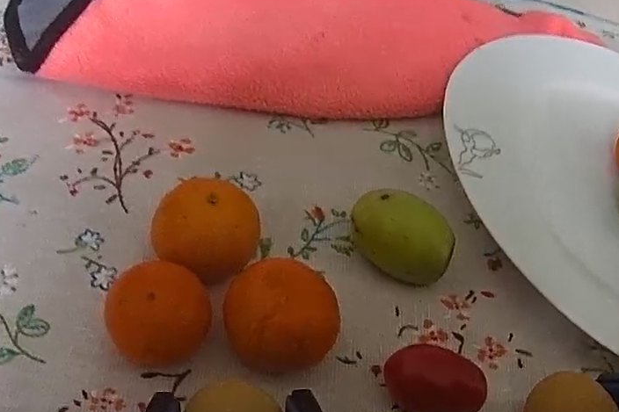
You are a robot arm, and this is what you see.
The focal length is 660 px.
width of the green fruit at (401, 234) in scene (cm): 3.6
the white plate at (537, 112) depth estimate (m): 0.274
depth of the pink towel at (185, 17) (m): 0.258
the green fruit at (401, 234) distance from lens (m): 0.205
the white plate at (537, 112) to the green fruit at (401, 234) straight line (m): 0.123
